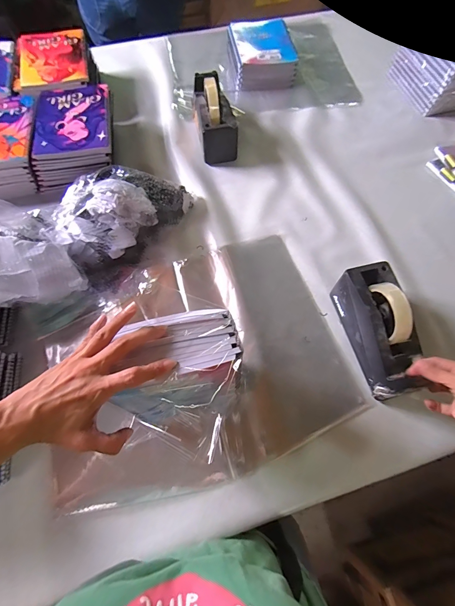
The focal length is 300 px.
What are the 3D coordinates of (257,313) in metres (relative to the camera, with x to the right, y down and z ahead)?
(0.055, 0.019, 0.545)

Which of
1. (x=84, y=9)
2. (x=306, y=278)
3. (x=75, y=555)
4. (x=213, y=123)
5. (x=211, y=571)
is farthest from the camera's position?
(x=84, y=9)

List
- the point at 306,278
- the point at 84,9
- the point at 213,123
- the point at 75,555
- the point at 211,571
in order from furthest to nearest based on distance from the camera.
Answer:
1. the point at 84,9
2. the point at 213,123
3. the point at 306,278
4. the point at 75,555
5. the point at 211,571

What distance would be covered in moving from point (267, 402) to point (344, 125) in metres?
0.696

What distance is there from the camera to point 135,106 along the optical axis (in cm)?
76.9

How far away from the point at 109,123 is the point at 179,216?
25.1cm

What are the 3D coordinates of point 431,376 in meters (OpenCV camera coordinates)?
(0.263, 0.094, 0.384)

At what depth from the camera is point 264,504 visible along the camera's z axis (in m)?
0.428

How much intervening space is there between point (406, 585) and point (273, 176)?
3.370 ft

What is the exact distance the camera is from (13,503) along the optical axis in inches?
16.62

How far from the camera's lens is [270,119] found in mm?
742

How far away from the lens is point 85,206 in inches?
21.00

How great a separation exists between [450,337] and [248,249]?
1.273 ft

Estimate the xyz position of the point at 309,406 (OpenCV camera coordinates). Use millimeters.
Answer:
(130, 165, 471)

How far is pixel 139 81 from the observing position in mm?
808

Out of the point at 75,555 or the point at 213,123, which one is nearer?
the point at 75,555

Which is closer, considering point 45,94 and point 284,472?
point 284,472

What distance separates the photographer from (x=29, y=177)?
618mm

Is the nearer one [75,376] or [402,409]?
[75,376]

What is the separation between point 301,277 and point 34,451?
1.735 ft

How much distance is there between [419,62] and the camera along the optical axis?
72.7 centimetres

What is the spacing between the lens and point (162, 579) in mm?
244

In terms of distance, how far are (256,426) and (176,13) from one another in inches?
61.03
